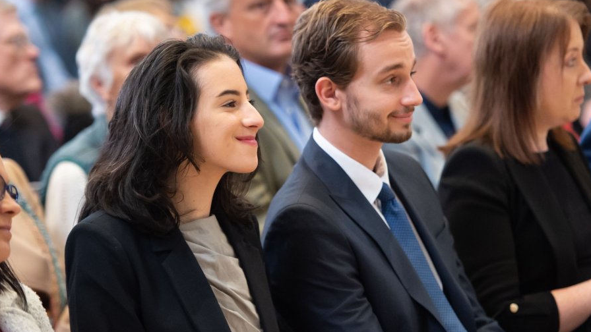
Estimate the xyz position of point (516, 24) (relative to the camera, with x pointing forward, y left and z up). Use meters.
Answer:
(5.91, -0.69, 0.45)

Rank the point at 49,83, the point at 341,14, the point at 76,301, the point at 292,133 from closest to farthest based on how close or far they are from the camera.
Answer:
the point at 76,301, the point at 341,14, the point at 292,133, the point at 49,83

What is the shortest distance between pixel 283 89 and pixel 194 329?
314 cm

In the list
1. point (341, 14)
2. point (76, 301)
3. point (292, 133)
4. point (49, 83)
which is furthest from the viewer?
point (49, 83)

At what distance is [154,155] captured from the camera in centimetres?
429

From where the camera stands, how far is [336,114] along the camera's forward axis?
5.06 m

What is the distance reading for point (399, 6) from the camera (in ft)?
27.3

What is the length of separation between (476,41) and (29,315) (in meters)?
2.36

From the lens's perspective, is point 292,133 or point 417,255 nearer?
point 417,255

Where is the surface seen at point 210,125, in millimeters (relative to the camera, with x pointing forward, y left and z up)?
(4360, 195, 94)

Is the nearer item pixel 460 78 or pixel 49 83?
pixel 460 78

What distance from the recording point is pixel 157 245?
424 centimetres

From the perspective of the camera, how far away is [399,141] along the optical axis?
501cm

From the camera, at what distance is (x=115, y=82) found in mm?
6853

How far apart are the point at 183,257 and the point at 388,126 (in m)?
0.89

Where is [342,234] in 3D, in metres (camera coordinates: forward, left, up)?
(4.71, -0.12, -0.17)

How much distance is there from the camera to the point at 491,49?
5965 mm

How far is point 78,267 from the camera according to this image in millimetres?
4115

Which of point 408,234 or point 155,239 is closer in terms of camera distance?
point 155,239

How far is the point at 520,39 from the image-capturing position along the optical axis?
588cm

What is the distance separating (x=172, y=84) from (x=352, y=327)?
744 millimetres

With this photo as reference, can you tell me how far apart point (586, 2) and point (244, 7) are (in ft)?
17.8

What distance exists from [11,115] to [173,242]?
387 centimetres
